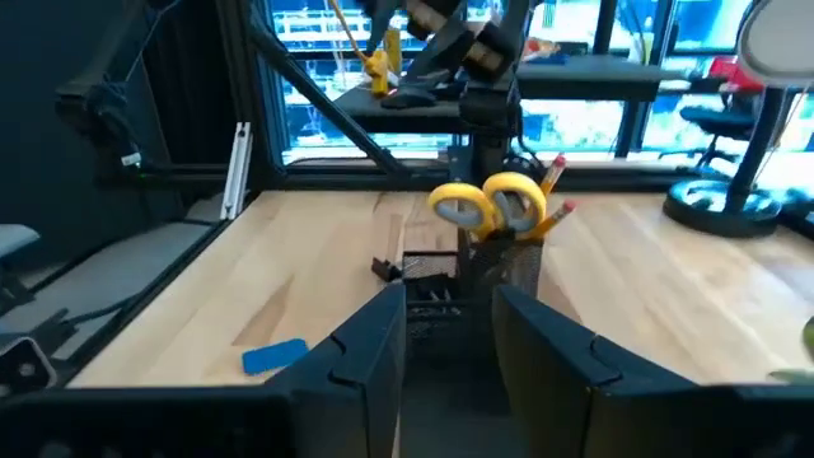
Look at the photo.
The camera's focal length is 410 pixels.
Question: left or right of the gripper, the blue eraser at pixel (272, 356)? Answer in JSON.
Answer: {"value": "left"}

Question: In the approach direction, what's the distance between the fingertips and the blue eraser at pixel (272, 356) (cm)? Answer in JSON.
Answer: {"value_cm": 17.2}

